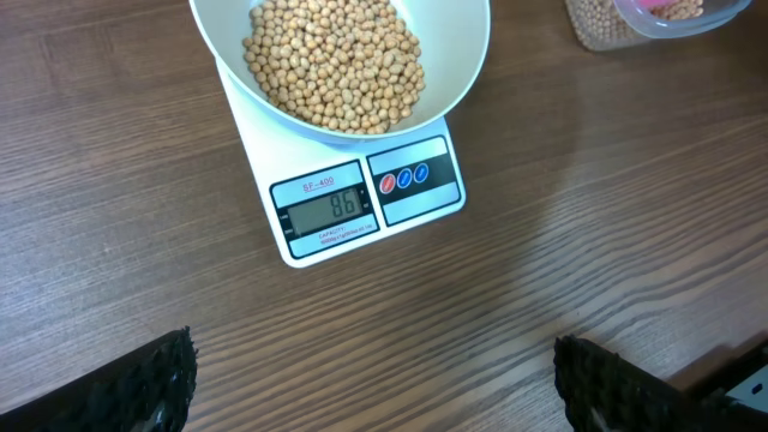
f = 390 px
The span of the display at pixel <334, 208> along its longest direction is fifty millimetres.
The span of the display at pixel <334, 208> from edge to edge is twenty-two millimetres.
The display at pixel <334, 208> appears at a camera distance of two hundred eighty-three millimetres.
